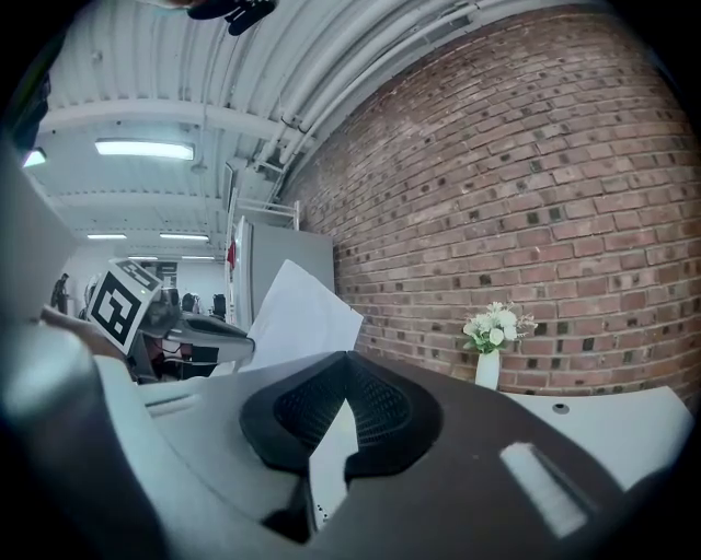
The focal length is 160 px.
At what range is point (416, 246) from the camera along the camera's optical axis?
69.2cm

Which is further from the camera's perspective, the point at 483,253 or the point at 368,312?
the point at 368,312

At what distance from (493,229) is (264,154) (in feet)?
6.637

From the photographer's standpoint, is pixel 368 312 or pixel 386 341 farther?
pixel 368 312

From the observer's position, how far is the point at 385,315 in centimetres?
81.8

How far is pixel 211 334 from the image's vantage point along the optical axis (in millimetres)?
162

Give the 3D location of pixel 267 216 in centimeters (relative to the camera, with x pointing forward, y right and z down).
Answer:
(140.1, -75.6, -54.3)

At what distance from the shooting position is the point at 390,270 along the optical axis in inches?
31.46

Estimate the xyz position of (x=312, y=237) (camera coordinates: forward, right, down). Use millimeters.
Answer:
(963, -219, -219)

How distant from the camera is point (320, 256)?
993 millimetres

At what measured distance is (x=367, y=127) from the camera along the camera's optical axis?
2.974 ft

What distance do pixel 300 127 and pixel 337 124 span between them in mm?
330

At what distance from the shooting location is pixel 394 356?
2.497 ft

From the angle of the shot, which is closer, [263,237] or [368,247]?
[263,237]

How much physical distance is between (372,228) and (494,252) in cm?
59.3

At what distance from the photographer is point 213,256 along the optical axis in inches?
153.98

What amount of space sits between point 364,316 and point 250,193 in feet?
7.645

